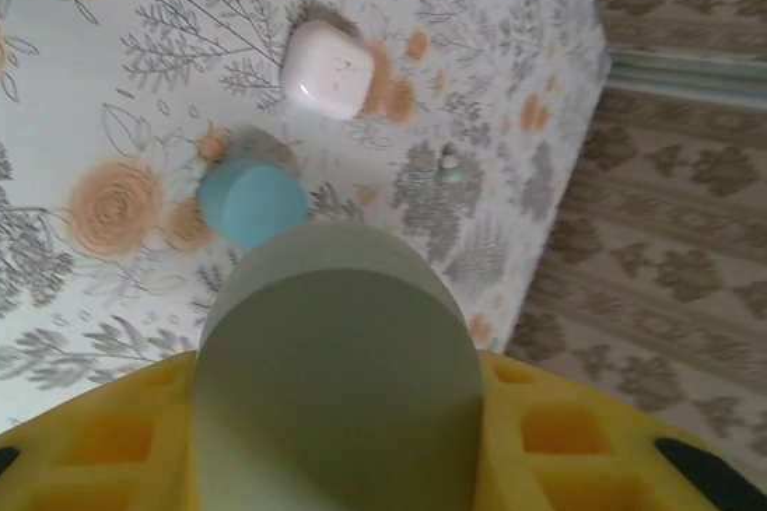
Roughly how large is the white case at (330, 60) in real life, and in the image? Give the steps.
Real size ~ 4.2 cm
Edges: (313, 111), (341, 31)
Size in the image = sqrt((341 - 313)**2 + (111 - 31)**2) = 85 px
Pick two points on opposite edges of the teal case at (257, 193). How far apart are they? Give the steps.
Real size ~ 4.5 cm
Edges: (206, 221), (290, 176)
Size in the image = sqrt((290 - 206)**2 + (221 - 176)**2) = 95 px
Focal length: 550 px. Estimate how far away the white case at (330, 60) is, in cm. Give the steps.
Distance = focal length * real size / size in the image = 550 * 4.2 / 85 = 27.2 cm
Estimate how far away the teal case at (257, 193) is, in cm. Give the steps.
Distance = focal length * real size / size in the image = 550 * 4.5 / 95 = 26.1 cm
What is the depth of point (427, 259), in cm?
46.1
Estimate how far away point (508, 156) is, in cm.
54.1
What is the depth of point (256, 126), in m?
0.28
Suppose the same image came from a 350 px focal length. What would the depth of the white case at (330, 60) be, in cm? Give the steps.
Distance = focal length * real size / size in the image = 350 * 4.2 / 85 = 17.3 cm
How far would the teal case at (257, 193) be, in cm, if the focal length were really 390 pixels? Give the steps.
Distance = focal length * real size / size in the image = 390 * 4.5 / 95 = 18.5 cm
